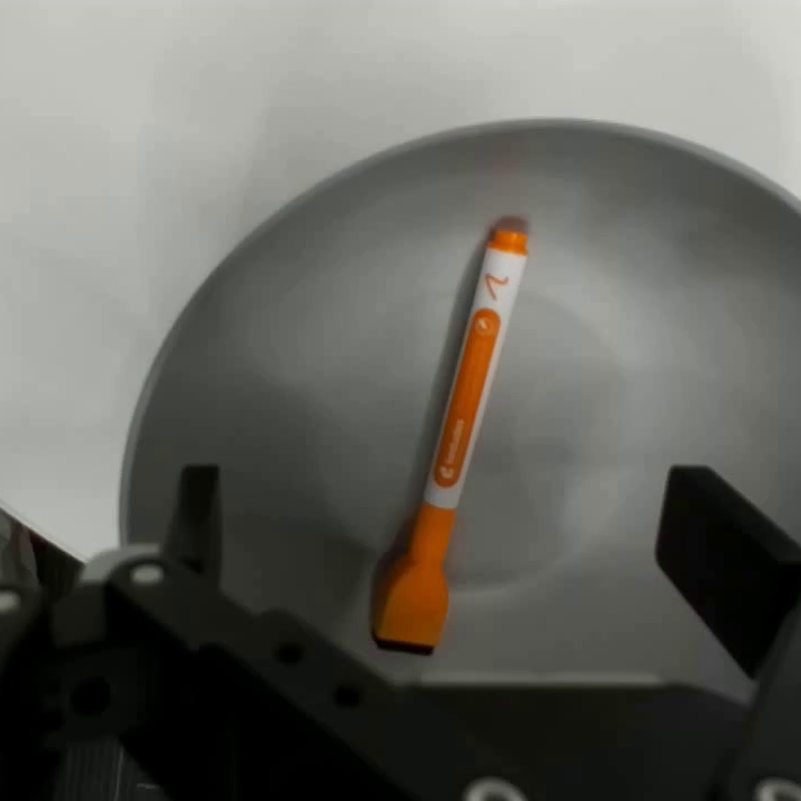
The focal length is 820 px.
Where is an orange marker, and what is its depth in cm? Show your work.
Position in the image: (409, 604)
Edge pixels: (401, 648), (496, 225)
Size in the image = √((496 − 401)² + (648 − 225)²) = 434 px
True size ≈ 11.6 cm
Distance = focal length × true size / size in the image = 820 × 11.6 / 434 = 21.9 cm
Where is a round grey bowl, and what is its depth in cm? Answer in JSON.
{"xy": [706, 352], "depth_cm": 21.4}
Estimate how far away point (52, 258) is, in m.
0.22
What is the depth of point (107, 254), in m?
0.22
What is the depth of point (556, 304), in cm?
21.8
